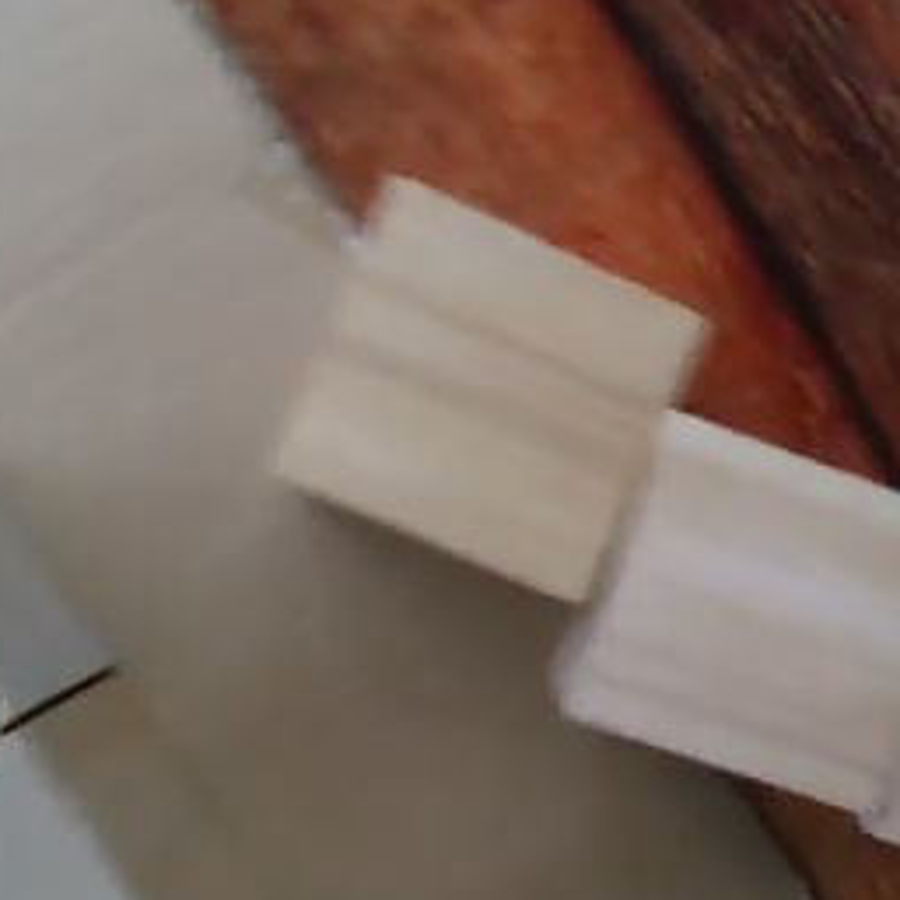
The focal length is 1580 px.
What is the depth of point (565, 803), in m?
0.34
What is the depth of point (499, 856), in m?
0.34
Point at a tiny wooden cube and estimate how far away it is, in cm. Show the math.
Pixel: (495, 379)
Opposite edges: (335, 325), (642, 462)
Size in pixels = √((642 − 335)² + (462 − 325)²) = 336 px
Actual size ≈ 5.9 cm
Distance from the camera = focal length × actual size ÷ size in pixels = 1580 × 5.9 ÷ 336 = 27.7 cm
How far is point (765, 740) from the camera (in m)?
0.29
